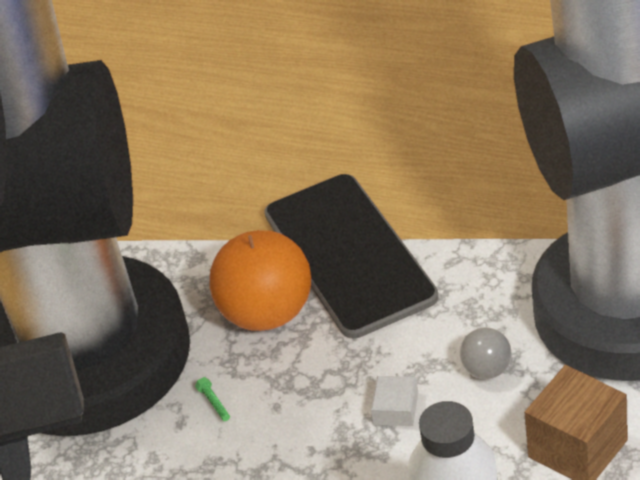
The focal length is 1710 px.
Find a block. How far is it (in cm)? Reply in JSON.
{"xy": [576, 425], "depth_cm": 102.8}
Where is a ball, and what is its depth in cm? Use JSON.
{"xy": [485, 353], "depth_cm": 109.9}
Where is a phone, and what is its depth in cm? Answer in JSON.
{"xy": [352, 256], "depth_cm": 121.0}
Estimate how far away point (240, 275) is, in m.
1.140
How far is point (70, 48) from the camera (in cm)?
145.1
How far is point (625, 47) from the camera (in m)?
0.955
